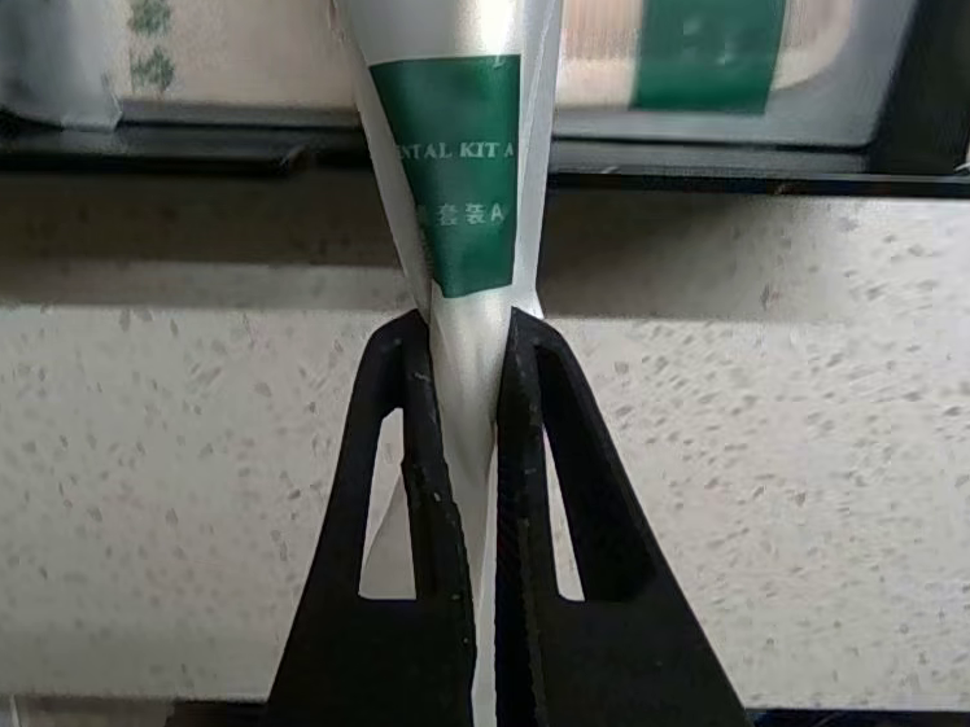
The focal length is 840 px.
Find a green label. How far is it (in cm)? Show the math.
Location: (712, 9)
Endpoints: (640, 29), (780, 44)
Size in pixels = sqrt((780 - 640)^2 + (44 - 29)^2) = 141 px
Real size ≈ 2.8 cm
Depth = focal length * real size / size in pixels = 840 * 2.8 / 141 = 16.7 cm
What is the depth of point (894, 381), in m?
0.226
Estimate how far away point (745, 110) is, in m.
0.174
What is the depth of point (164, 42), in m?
0.172
